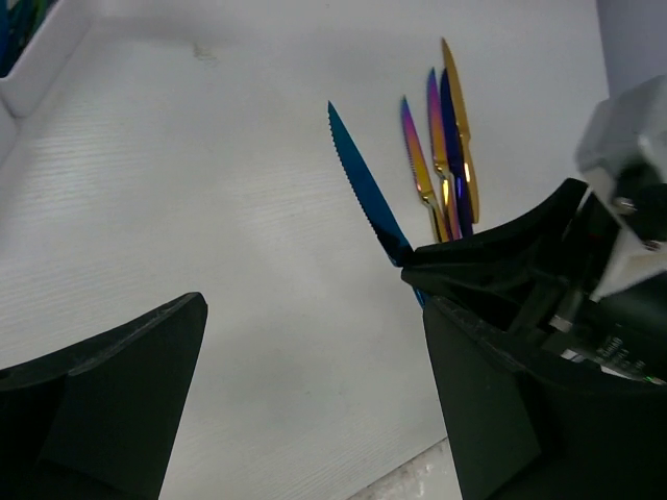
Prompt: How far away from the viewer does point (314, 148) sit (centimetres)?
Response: 38.6 cm.

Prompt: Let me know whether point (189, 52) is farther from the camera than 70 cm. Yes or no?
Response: No.

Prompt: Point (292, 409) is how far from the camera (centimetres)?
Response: 37.5 cm.

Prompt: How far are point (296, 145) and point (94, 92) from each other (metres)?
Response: 0.166 m.

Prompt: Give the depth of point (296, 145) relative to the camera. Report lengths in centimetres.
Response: 37.8 cm.

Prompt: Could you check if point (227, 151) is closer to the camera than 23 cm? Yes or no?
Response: No.

